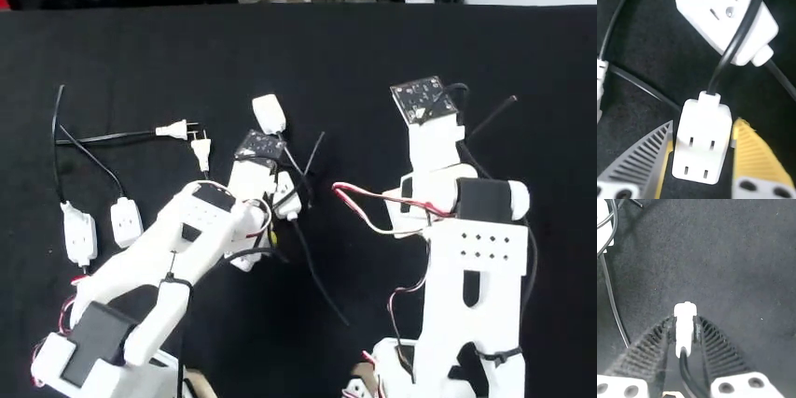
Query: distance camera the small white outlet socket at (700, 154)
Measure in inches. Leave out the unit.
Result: 4.2
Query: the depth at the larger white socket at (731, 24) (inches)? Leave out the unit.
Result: 3.7
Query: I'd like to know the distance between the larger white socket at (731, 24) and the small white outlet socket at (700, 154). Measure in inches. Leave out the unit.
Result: 2.8
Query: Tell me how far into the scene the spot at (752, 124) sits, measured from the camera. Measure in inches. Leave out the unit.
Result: 5.1
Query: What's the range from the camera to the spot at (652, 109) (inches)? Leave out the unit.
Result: 4.8
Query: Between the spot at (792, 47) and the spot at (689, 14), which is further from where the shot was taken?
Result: spot at (792, 47)
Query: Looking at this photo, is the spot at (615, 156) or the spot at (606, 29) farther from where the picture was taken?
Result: spot at (615, 156)
